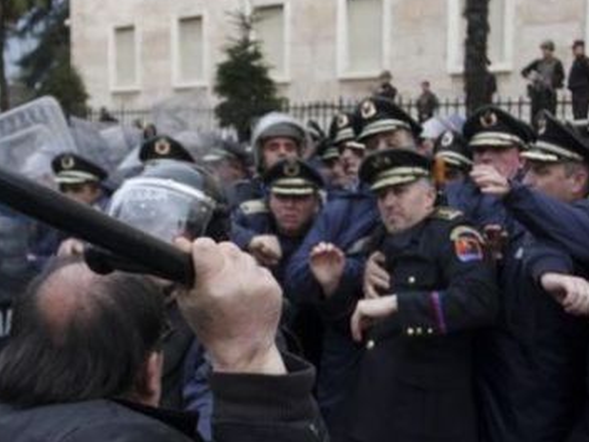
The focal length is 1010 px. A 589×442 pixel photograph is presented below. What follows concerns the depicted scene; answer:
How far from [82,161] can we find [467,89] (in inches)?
282

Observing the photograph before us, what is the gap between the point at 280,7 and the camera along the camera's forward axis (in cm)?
2847

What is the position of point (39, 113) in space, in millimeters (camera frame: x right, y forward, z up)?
(-1978, 7823, 837)

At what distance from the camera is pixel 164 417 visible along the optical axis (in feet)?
5.72

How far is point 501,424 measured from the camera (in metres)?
3.97

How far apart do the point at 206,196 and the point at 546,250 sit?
1714 mm

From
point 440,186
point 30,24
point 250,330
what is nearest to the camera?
point 250,330

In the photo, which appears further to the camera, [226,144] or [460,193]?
[226,144]

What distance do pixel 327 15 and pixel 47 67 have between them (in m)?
21.0

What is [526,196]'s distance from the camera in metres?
3.79

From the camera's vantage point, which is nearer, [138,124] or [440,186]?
[440,186]

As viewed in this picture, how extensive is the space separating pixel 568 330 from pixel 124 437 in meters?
2.70

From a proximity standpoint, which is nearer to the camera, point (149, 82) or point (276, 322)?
point (276, 322)

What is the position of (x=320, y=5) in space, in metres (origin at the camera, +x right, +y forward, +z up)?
(0.68, 27.39, 5.73)

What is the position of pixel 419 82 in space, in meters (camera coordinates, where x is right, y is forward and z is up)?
(3.05, 25.20, 3.38)

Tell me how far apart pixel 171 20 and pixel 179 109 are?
2162 centimetres

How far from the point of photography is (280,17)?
93.7 ft

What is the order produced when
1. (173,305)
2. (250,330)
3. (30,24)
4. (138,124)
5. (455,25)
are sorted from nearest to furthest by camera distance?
(250,330) < (173,305) < (138,124) < (455,25) < (30,24)

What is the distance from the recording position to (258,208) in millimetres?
5428

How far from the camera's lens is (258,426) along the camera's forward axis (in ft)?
4.83

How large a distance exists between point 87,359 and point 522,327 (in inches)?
101

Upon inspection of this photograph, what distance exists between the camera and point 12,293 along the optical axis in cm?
495

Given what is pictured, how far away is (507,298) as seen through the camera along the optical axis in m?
4.01
